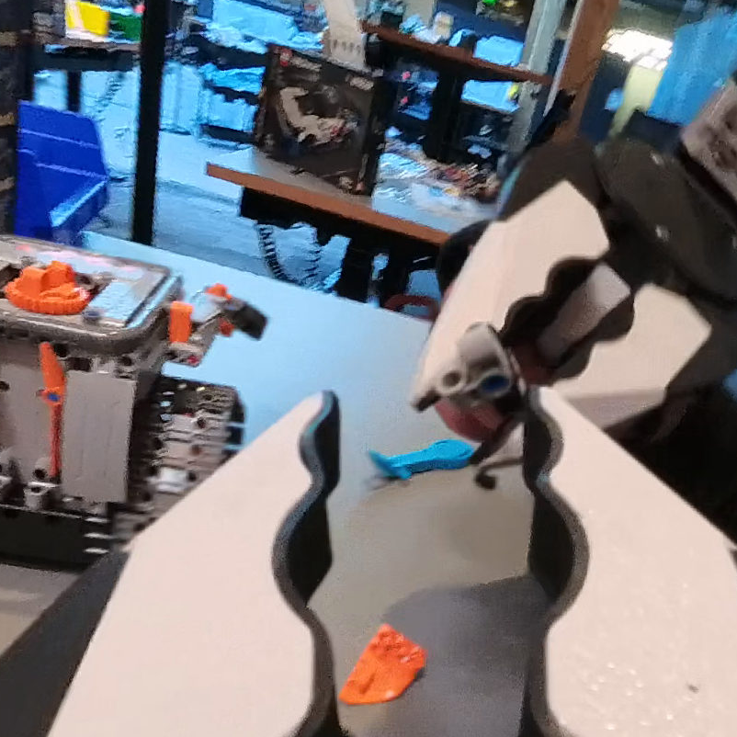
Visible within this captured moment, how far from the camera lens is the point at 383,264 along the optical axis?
2688 millimetres

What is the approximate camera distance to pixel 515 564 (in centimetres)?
39.8

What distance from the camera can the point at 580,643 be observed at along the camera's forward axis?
0.244 ft

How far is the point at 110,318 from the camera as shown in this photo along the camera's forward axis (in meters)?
0.301

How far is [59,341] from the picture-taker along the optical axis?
29.1 cm

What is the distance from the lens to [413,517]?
0.423 metres

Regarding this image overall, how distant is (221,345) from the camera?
597mm
